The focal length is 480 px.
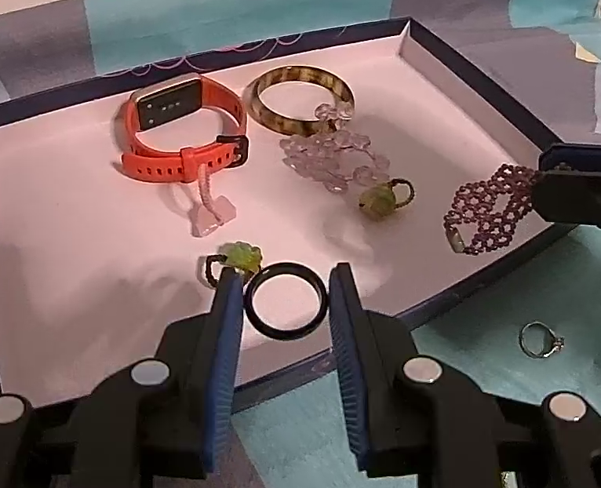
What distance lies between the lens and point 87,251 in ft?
0.668

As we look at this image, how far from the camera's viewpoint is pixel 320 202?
0.237 metres

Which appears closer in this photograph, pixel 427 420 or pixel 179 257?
pixel 427 420

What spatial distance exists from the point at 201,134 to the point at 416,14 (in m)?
0.255

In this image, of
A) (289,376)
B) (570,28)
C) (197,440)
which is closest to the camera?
(197,440)

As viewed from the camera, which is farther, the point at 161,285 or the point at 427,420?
the point at 161,285

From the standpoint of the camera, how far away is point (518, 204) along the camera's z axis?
0.159m

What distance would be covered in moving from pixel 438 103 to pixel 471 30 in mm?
142

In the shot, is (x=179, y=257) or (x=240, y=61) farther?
(x=240, y=61)

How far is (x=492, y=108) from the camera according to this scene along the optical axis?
280 millimetres

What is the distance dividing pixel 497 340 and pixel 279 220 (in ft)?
0.380

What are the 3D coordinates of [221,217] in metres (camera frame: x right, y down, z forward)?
(-0.036, -0.012, 0.221)

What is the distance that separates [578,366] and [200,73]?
257 millimetres

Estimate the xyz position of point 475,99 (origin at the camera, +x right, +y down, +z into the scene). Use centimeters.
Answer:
(11.5, -9.1, 28.9)

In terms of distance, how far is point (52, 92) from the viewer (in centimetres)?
22.9

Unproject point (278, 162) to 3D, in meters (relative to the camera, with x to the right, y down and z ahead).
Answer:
(-0.012, -0.043, 0.251)

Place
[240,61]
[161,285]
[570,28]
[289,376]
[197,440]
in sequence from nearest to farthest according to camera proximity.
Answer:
[197,440] < [289,376] < [161,285] < [240,61] < [570,28]

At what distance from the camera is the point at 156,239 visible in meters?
0.213

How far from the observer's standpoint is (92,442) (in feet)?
0.218

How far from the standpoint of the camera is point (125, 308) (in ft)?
0.623

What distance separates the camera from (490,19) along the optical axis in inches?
17.28

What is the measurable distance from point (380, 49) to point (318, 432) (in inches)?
10.27

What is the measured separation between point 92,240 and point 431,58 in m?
0.249
